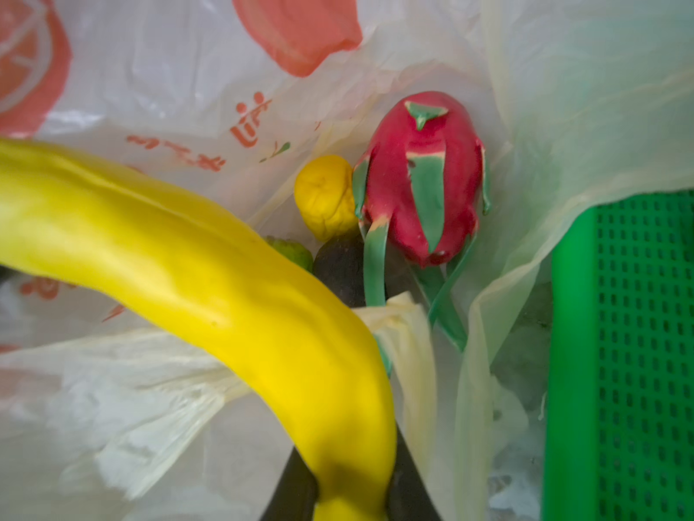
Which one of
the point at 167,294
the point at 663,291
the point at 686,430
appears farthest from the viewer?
the point at 663,291

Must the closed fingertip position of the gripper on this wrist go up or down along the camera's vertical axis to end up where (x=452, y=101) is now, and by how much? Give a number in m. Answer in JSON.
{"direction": "up", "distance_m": 0.143}

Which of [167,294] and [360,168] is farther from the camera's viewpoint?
[360,168]

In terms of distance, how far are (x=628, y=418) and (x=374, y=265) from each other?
18.0cm

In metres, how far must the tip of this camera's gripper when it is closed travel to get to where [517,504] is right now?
0.169

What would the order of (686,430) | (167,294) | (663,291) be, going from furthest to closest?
(663,291) → (686,430) → (167,294)

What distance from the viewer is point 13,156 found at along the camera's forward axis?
0.065 meters

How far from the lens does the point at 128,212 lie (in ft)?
0.216

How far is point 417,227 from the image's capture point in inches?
7.13

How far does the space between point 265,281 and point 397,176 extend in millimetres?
134

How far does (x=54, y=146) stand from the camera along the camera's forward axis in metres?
0.070

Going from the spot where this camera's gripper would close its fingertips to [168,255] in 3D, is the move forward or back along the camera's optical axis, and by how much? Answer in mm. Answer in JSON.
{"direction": "back", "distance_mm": 28}

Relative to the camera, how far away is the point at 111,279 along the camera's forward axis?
6.4 centimetres

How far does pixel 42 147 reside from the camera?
0.224ft

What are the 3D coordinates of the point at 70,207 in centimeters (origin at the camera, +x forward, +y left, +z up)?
(6.2, 5.8, 1.1)

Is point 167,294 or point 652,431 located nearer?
point 167,294

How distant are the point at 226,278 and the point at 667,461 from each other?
0.837 feet

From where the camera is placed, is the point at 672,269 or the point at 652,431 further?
the point at 672,269

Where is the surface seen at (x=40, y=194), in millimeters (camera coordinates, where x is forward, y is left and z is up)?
(62, 64, 13)

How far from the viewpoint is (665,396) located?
17.5 centimetres

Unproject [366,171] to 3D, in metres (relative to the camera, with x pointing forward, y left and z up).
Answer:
(0.206, -0.014, 0.059)

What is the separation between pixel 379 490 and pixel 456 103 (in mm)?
195

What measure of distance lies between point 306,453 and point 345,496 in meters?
0.013

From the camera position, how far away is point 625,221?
0.208 meters

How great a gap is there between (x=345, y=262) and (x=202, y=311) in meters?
0.154

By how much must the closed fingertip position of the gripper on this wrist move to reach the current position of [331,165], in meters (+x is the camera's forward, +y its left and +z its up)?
(0.140, 0.013, 0.121)

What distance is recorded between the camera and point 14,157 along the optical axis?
0.065m
